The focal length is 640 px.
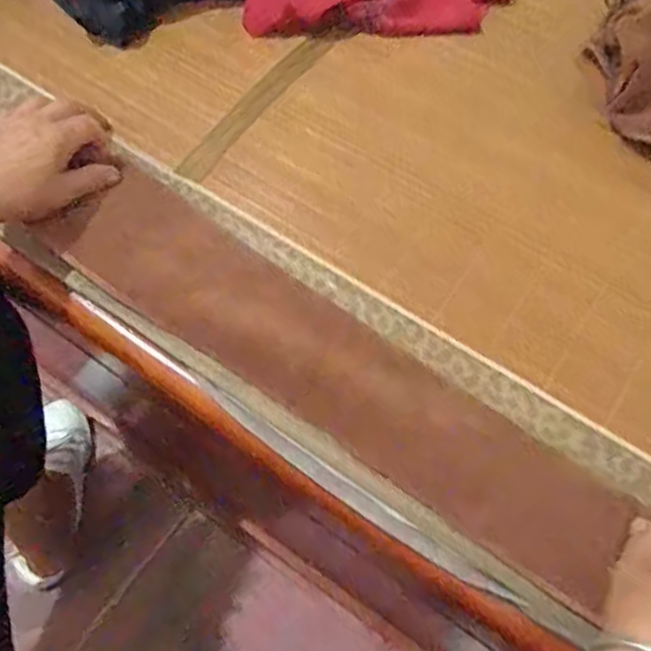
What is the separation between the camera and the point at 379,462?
44.4 cm

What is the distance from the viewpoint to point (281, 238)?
523mm

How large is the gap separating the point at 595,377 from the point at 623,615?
0.176 m

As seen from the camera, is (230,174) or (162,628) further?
(162,628)

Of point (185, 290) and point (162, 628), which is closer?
point (185, 290)

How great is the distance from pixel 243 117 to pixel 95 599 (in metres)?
0.629

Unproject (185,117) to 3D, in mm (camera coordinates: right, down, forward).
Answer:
(-128, -190, 579)

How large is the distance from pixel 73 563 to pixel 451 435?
60.0cm

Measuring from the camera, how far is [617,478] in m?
0.442

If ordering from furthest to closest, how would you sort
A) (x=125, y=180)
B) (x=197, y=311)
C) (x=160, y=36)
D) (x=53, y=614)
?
(x=53, y=614) > (x=160, y=36) > (x=125, y=180) > (x=197, y=311)

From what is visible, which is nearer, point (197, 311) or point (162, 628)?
point (197, 311)

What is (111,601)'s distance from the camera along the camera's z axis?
81.7cm

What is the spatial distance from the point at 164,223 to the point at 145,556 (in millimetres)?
509

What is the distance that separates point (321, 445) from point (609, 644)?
0.682ft

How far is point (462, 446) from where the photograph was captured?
1.438 feet

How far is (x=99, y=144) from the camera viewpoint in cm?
52.5

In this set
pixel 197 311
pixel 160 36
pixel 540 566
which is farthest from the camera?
pixel 160 36

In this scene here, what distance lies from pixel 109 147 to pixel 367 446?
0.330 metres

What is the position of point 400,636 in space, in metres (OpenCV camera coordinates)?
(0.094, 0.392, 0.808)

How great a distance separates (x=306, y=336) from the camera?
47.6cm

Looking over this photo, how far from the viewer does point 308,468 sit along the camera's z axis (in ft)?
1.484

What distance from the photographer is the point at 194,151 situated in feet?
1.854

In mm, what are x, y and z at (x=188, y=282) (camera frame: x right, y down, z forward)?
(-107, -34, 496)
